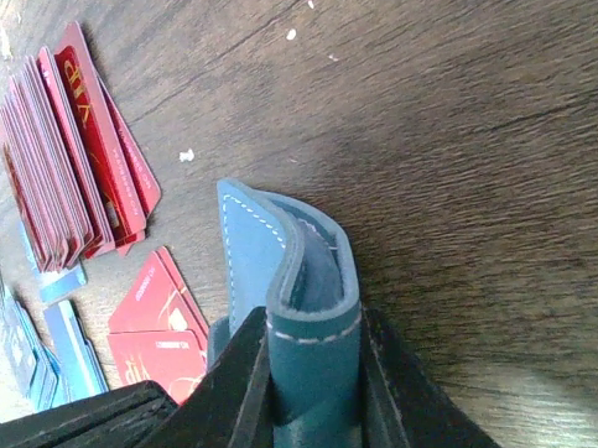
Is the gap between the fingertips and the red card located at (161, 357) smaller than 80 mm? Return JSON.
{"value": false}
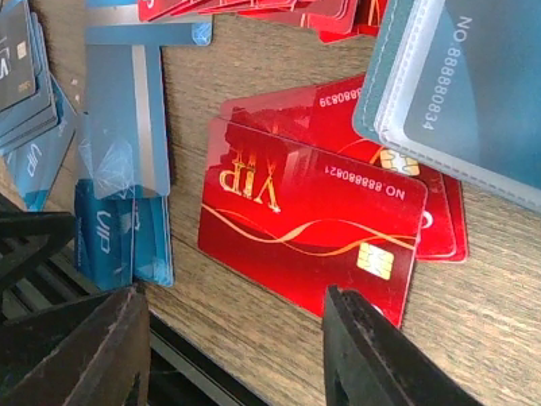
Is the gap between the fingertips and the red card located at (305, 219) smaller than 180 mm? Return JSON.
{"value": true}
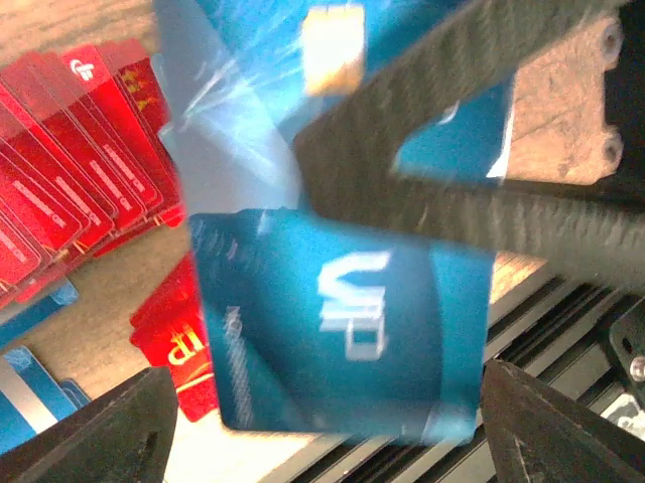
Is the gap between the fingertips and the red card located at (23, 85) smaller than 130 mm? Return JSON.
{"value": false}
